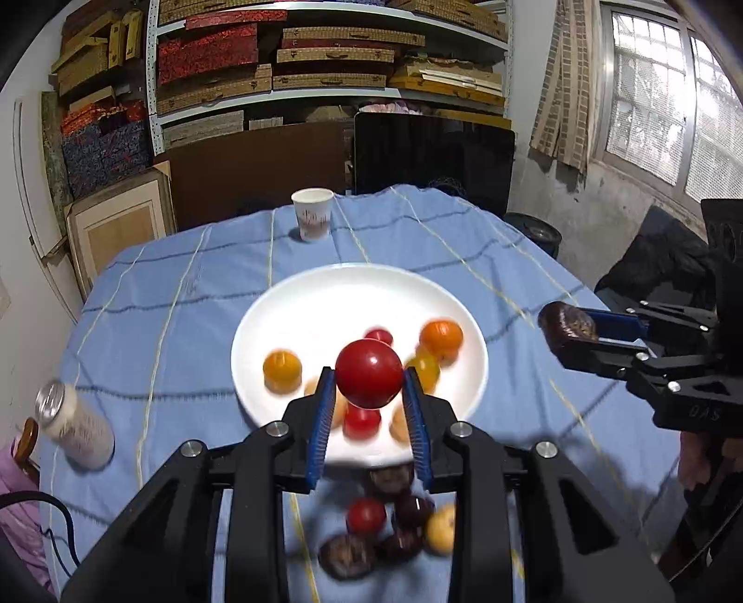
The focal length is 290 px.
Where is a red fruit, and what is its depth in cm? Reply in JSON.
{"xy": [367, 367], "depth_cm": 11.0}
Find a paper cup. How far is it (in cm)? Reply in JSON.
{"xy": [310, 202], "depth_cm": 43.9}
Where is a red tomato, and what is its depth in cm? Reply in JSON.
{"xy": [360, 424], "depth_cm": 21.2}
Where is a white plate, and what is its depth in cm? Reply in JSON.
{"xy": [323, 308], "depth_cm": 34.5}
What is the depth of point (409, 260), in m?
0.455
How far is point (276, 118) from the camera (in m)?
1.055
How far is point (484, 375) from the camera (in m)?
0.246
